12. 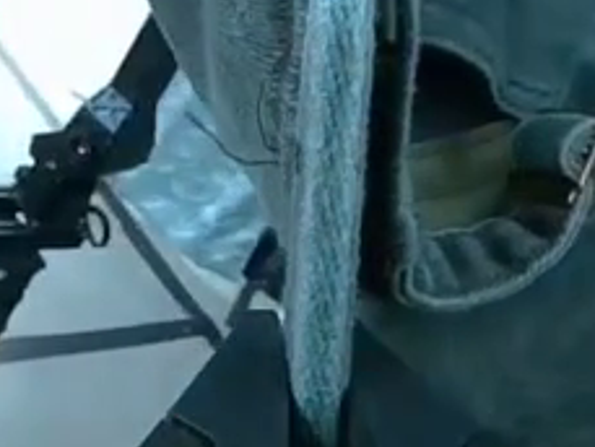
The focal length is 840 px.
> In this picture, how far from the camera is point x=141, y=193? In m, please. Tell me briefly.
Point x=141, y=193 appears at a camera distance of 2.87 meters.
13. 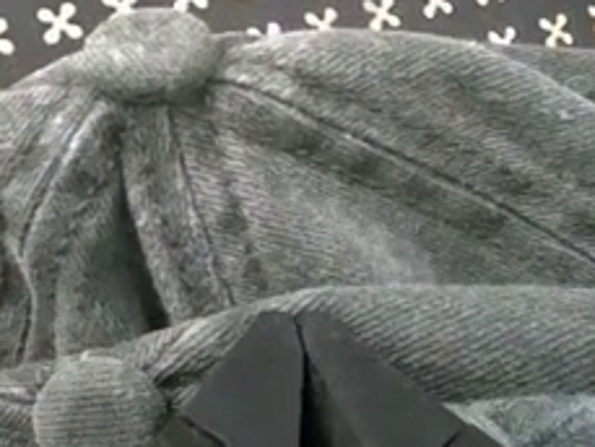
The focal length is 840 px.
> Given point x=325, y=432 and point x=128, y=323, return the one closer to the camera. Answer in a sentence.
Of point x=128, y=323 and point x=325, y=432, the one nearer the lens is point x=325, y=432.
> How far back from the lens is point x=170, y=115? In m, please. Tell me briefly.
The camera depth at point x=170, y=115 is 0.12 meters.
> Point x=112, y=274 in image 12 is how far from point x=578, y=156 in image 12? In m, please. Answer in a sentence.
As the crow flies, point x=578, y=156 in image 12 to point x=112, y=274 in image 12 is 2.32 meters.
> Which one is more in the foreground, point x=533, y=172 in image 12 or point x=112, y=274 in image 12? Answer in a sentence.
Weighing point x=533, y=172 in image 12 against point x=112, y=274 in image 12 for camera distance, the nearer is point x=533, y=172 in image 12.
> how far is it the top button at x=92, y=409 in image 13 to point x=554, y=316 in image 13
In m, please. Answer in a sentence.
The real-world distance between the top button at x=92, y=409 in image 13 and point x=554, y=316 in image 13 is approximately 0.06 meters.
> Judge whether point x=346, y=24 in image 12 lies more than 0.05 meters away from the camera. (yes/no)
Yes.
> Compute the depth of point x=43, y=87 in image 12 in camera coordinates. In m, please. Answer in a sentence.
From where the picture was taken, point x=43, y=87 in image 12 is about 3.04 meters away.
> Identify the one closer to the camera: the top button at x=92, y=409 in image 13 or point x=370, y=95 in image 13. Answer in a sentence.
Of the top button at x=92, y=409 in image 13 and point x=370, y=95 in image 13, the lower depth value goes to the top button at x=92, y=409 in image 13.
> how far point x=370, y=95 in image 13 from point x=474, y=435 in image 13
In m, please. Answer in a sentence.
The actual distance between point x=370, y=95 in image 13 and point x=474, y=435 in image 13 is close to 0.06 meters.
